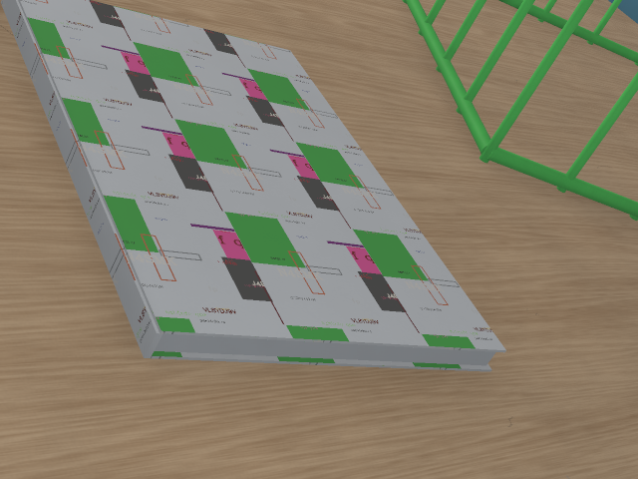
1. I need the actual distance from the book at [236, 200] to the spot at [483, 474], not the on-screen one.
Approximately 4.9in.
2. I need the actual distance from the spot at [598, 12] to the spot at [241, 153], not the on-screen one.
Approximately 25.5in.
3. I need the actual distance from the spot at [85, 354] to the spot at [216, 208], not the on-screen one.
Approximately 3.4in.
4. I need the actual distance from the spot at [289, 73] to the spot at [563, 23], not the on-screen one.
Approximately 16.3in.
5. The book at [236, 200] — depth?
Approximately 14.4in.
